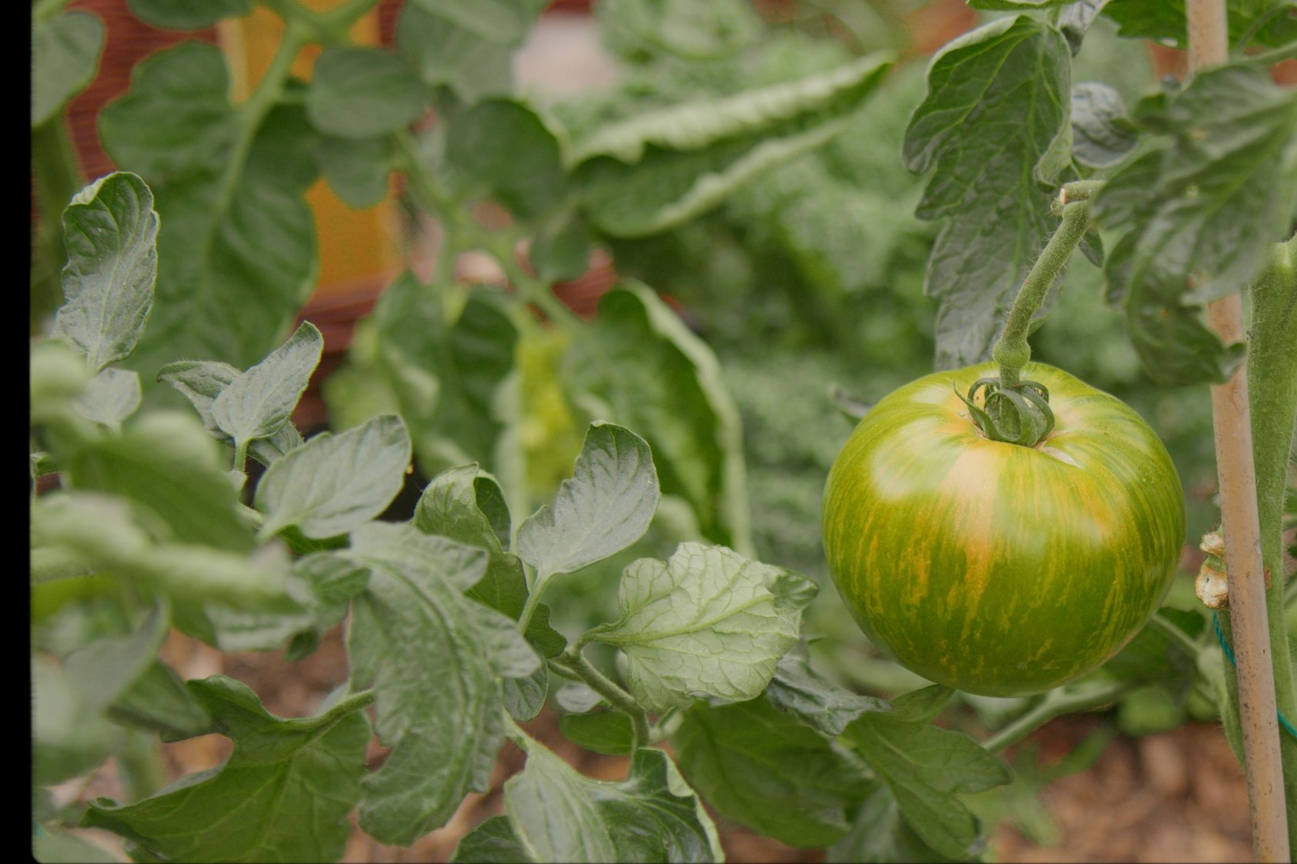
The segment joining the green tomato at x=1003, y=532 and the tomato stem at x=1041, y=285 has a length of 48 millimeters.
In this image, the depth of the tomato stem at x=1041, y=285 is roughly 336 millimeters.
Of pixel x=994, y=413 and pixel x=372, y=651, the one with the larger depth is pixel x=994, y=413.
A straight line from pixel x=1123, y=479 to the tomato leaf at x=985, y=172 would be 74 millimeters long.
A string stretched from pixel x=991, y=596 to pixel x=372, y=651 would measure 112 millimeters.
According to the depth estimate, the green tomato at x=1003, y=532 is 328 millimeters from the camera.
